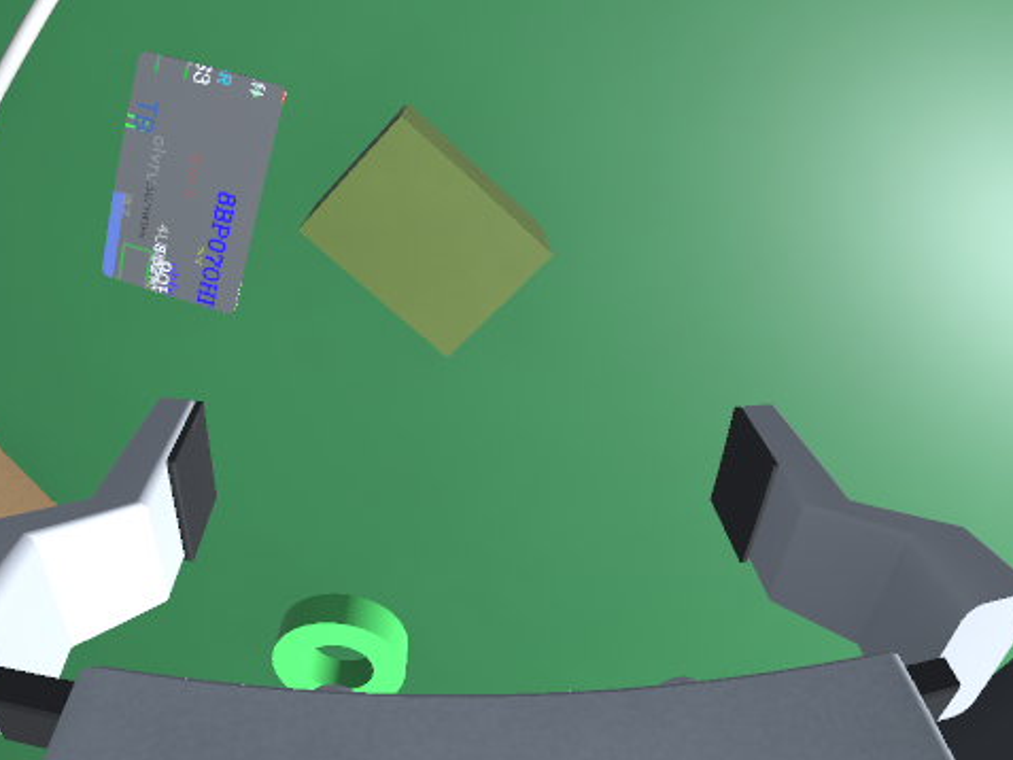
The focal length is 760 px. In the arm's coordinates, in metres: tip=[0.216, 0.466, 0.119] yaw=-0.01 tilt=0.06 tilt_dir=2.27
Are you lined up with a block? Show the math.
Block: at (427, 232)
Spot straight below the gripper: (464, 255)
Gap right in the image ≈ -0.011 m
Gap up in the image ≈ 0.007 m
Image right, in the arm's axes = (cos(yaw), sin(yaw)) = (cos(-0.01), sin(-0.01)) = (1.000, -0.010)
Image up, in the arm's axes = (-sin(yaw), cos(yaw)) = (0.010, 1.000)
Move = gap right × image right + gap up × image up = -0.011 × (1.000, -0.010) + 0.007 × (0.010, 1.000) = (-0.011, 0.007) m
Goal = tip + move = (0.216, 0.466) + (-0.011, 0.007) = (0.205, 0.473) m
Length of the move = √((-0.011)² + 0.007²) = 0.013 m
Lined up (within 0.02 m)? 0.013 < 0.02, so yes
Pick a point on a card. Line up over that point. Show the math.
Card: at (190, 179)
Spot straight below the gripper: (464, 255)
Gap right in the image ≈ -0.095 m
Gap up in the image ≈ 0.015 m
Image right, in the arm's axes = (cos(yaw), sin(yaw)) = (cos(-0.01), sin(-0.01)) = (1.000, -0.010)
Image up, in the arm's axes = (-sin(yaw), cos(yaw)) = (0.010, 1.000)
Move = gap right × image right + gap up × image up = -0.095 × (1.000, -0.010) + 0.015 × (0.010, 1.000) = (-0.095, 0.016) m
Goal = tip + move = (0.216, 0.466) + (-0.095, 0.016) = (0.121, 0.482) m
Length of the move = √((-0.095)² + 0.016²) = 0.096 m
Lined up already (within 0.02 m)? 0.096 ≥ 0.02, so no
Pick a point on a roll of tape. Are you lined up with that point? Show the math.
Roll of tape: at (349, 629)
Spot straight below the gripper: (464, 255)
Gap right in the image ≈ -0.039 m
Gap up in the image ≈ -0.173 m
Image right, in the arm's axes = (cos(yaw), sin(yaw)) = (cos(-0.01), sin(-0.01)) = (1.000, -0.010)
Image up, in the arm's axes = (-sin(yaw), cos(yaw)) = (0.010, 1.000)
Move = gap right × image right + gap up × image up = -0.039 × (1.000, -0.010) + (-0.173) × (0.010, 1.000) = (-0.041, -0.173) m
Goal = tip + move = (0.216, 0.466) + (-0.041, -0.173) = (0.175, 0.293) m
Length of the move = √((-0.041)² + (-0.173)²) = 0.178 m
Lined up (within 0.02 m)? 0.178 ≥ 0.02, so no
